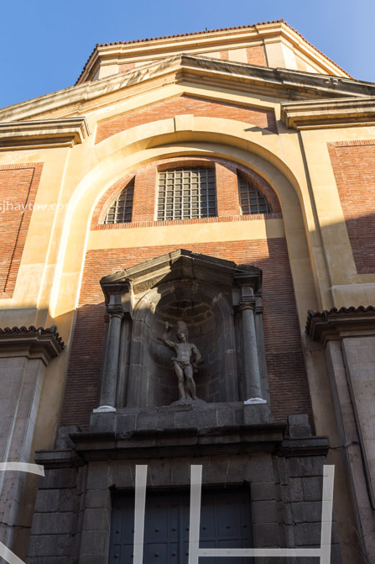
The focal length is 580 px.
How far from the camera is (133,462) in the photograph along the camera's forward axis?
9396mm

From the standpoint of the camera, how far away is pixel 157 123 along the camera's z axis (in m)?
17.0

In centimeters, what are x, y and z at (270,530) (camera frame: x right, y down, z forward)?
(126, 378, 852)

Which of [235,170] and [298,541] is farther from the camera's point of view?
[235,170]

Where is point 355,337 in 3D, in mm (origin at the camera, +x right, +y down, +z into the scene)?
(3135, 1034, 10635)

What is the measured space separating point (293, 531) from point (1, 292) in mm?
7919

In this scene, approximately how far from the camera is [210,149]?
16529 mm

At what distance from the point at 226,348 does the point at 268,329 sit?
1129 mm

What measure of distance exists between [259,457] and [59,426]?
3.92 meters

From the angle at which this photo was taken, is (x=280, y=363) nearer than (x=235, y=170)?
Yes

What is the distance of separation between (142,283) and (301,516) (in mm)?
5710

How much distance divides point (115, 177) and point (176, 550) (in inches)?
407

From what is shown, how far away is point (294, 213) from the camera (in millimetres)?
14133

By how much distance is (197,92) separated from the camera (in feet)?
58.5

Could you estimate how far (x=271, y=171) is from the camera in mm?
15346

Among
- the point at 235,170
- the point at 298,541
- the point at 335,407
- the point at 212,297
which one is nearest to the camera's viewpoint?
the point at 298,541

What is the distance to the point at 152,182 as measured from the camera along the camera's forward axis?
1596 cm

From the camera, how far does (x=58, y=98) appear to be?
57.5ft

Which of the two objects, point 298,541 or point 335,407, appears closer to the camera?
point 298,541

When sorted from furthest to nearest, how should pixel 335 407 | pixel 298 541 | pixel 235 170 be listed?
1. pixel 235 170
2. pixel 335 407
3. pixel 298 541

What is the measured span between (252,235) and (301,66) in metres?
12.1

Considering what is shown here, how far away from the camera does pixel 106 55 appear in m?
24.3

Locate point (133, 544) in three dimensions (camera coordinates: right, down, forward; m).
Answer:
(-0.85, 4.13, 8.89)
